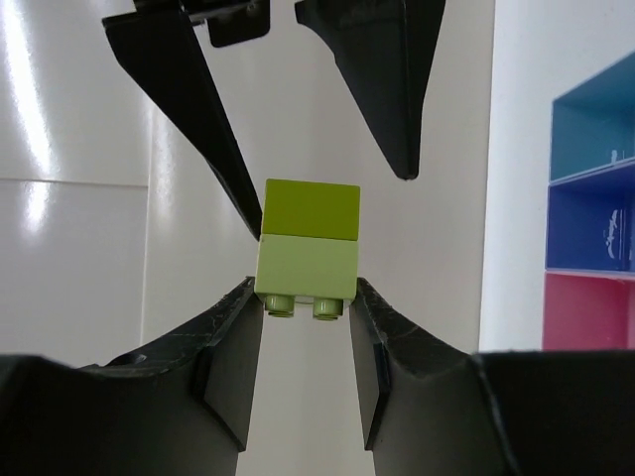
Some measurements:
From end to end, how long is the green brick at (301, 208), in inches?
1.2
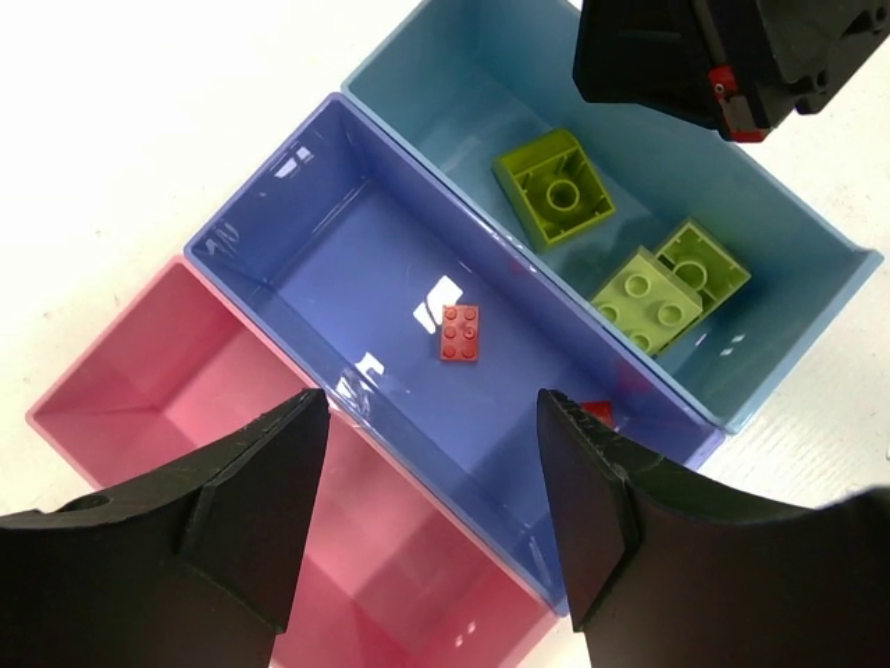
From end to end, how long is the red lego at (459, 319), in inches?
0.9
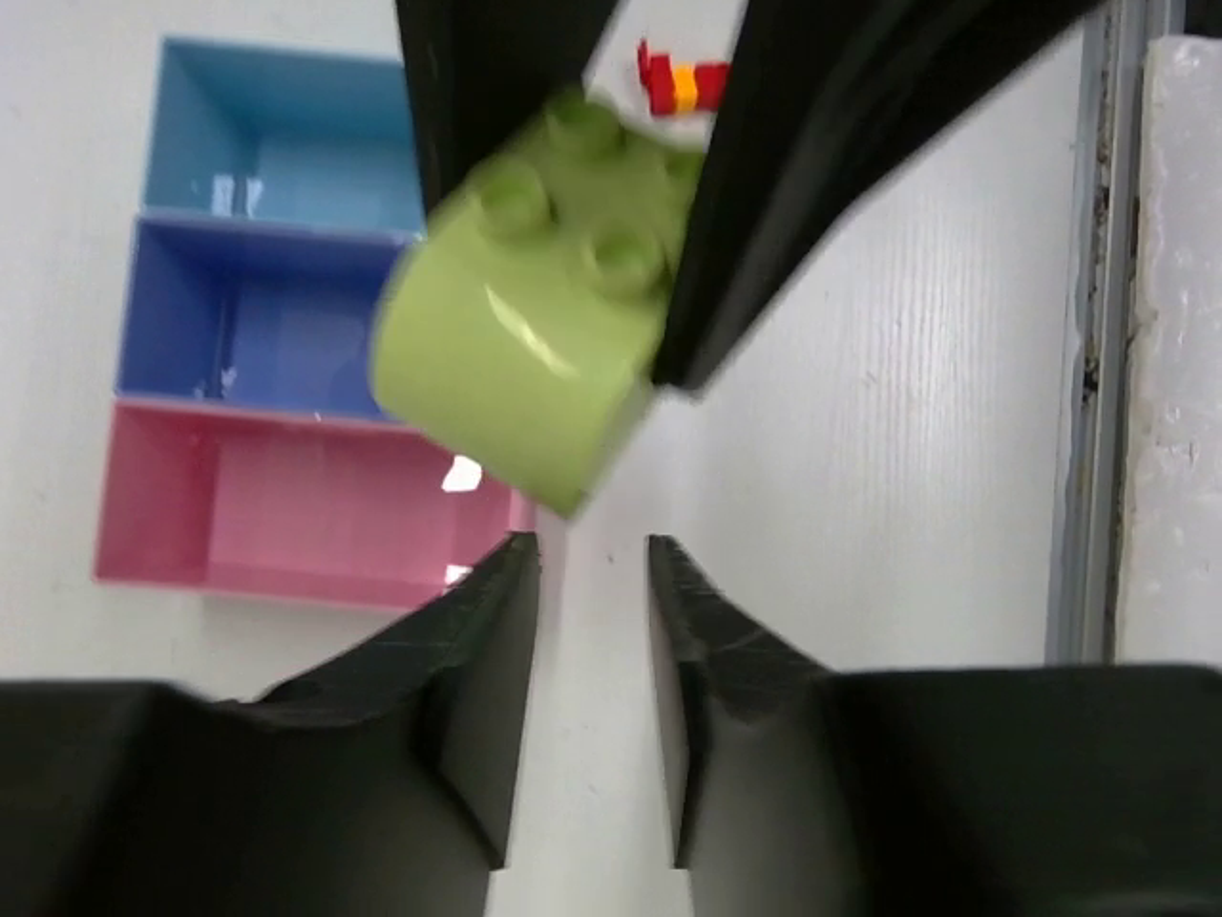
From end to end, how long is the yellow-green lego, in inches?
1.9
